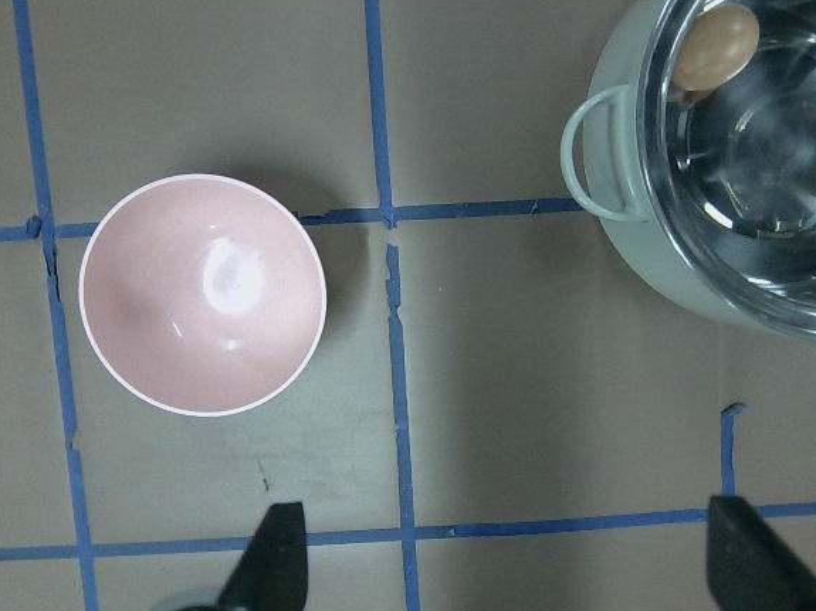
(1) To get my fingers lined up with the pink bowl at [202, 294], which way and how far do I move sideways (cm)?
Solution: Maybe 18.8 cm to the left.
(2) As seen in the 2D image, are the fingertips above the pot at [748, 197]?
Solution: No.
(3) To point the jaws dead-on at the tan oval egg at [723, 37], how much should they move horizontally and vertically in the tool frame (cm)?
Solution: The gripper should go 14.6 cm to the right and 17.5 cm up.
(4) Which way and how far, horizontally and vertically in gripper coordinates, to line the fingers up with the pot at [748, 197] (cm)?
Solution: To center the pot at [748, 197] on the tool axis, the gripper moves 18.0 cm to the right and 8.1 cm up.
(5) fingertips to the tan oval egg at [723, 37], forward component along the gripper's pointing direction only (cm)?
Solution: The tan oval egg at [723, 37]: 24.9 cm.
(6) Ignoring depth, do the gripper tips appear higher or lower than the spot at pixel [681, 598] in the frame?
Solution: In the frame, the gripper tips appear higher than the spot at pixel [681, 598].
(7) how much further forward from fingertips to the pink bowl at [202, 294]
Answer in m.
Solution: That'd be 0.300 m.
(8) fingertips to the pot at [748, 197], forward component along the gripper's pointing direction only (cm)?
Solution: Approx. 28.2 cm.
